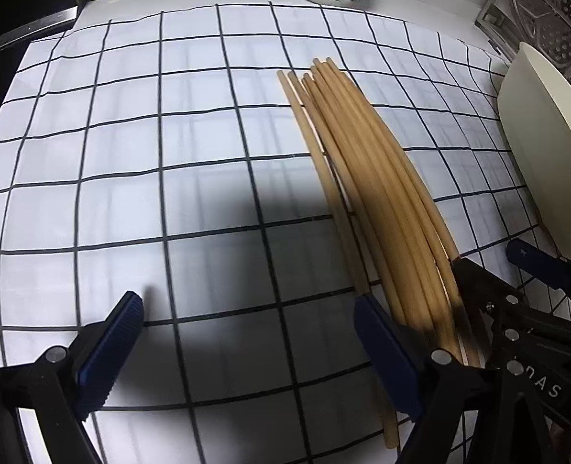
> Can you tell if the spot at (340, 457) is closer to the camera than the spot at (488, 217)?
yes
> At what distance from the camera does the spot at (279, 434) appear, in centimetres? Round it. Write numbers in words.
eleven centimetres
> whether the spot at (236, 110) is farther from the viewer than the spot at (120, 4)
no
